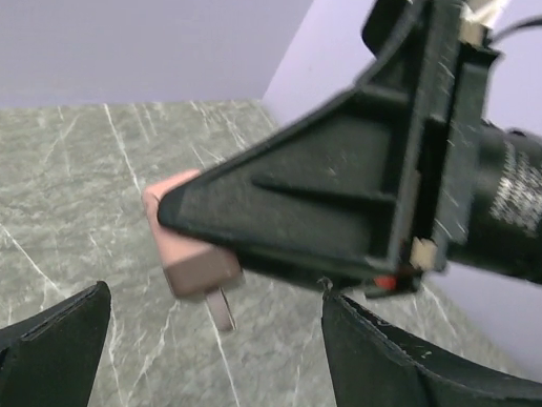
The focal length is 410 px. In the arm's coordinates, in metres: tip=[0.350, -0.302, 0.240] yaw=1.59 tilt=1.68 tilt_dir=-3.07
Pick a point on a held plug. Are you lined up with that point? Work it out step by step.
Held plug: pixel (196, 256)
Spot straight below the gripper: (214, 296)
Error right in the picture ≈ -0.012 m
Error up in the picture ≈ 0.005 m
Picture right, in the arm's axes = (cos(yaw), sin(yaw)) = (cos(1.59), sin(1.59)) = (-0.019, 1.000)
Picture up, in the arm's axes = (-sin(yaw), cos(yaw)) = (-1.000, -0.019)
Move = error right × picture right + error up × picture up = -0.012 × (-0.019, 1.000) + 0.005 × (-1.000, -0.019) = (-0.005, -0.012) m
Goal = tip + move = (0.350, -0.302) + (-0.005, -0.012) = (0.345, -0.314) m
Length of the move = √((-0.005)² + (-0.012)²) = 0.013 m
Lined up (within 0.02 m)? 0.013 < 0.02, so yes
